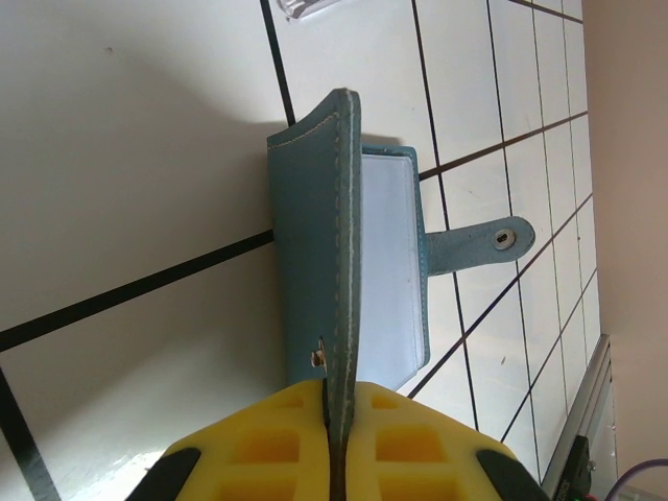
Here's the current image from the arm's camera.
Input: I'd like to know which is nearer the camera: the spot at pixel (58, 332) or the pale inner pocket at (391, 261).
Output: the spot at pixel (58, 332)
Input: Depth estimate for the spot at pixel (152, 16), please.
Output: 10.6 centimetres
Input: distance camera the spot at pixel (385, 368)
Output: 16.5 centimetres
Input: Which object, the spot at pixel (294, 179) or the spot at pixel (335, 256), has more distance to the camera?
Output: the spot at pixel (294, 179)
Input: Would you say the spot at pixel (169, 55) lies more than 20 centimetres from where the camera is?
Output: no
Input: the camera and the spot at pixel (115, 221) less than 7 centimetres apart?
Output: no
